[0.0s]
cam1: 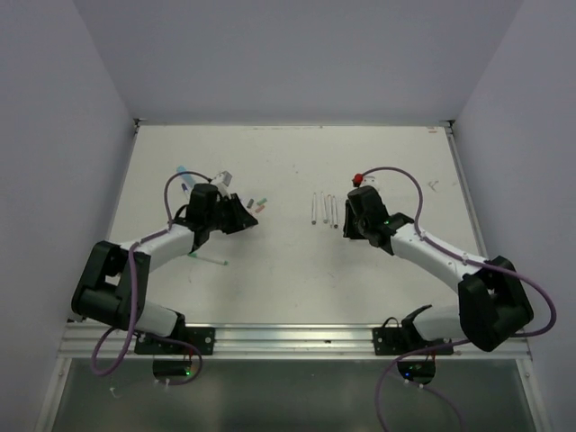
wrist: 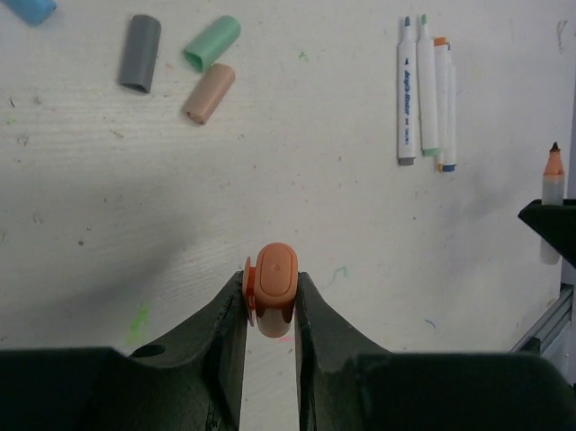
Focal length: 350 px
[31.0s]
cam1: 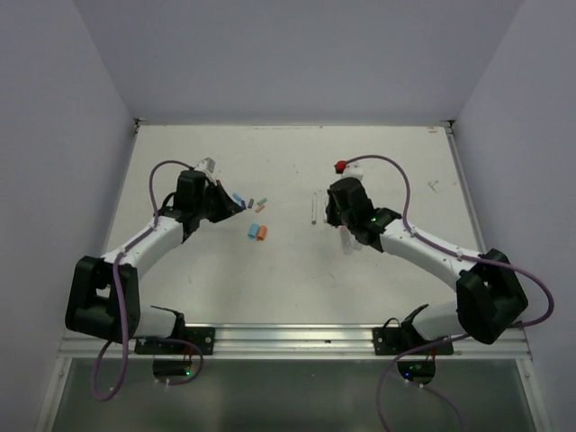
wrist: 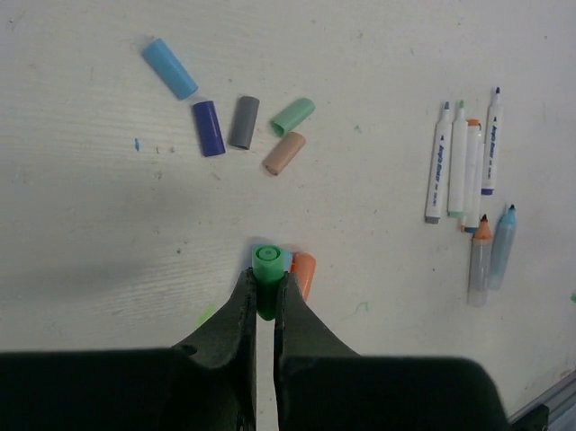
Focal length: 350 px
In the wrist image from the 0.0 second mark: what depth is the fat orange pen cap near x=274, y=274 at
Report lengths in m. about 0.120 meters
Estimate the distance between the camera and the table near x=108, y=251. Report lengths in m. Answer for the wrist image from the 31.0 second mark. about 0.185 meters
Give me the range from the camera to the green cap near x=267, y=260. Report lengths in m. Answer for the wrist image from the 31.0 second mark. about 0.131 meters
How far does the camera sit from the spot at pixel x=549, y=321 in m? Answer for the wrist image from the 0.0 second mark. about 0.602 meters
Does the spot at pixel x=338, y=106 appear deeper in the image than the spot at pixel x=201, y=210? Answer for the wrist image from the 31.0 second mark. yes
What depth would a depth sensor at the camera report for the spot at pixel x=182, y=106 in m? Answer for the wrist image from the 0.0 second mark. about 0.170 meters
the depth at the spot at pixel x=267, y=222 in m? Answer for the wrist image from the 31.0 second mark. about 0.235 meters
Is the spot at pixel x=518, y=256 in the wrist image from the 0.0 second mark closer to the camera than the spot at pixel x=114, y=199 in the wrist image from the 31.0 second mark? no
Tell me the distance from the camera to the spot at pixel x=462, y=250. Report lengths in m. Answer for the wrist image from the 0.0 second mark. about 0.372 meters
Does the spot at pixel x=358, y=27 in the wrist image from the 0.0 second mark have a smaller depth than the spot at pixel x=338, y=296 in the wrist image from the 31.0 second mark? yes
